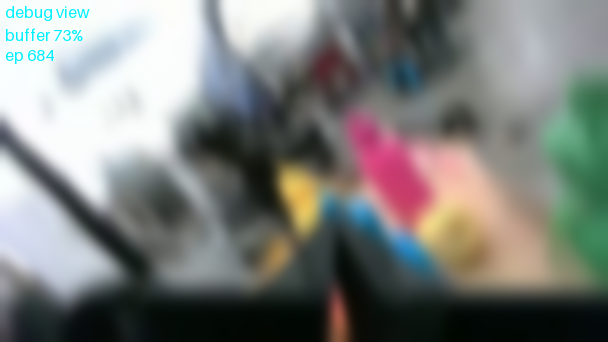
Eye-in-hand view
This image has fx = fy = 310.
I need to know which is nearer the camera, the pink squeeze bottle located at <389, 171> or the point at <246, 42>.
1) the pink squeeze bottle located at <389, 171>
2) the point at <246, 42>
1)
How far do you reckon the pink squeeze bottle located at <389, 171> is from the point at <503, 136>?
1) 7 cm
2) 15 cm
2)
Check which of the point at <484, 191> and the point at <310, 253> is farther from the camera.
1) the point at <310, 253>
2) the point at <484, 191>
2)
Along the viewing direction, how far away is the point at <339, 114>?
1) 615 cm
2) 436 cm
1)
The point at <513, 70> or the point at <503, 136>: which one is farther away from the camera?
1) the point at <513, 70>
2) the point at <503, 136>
1)
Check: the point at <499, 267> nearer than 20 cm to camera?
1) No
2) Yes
1)
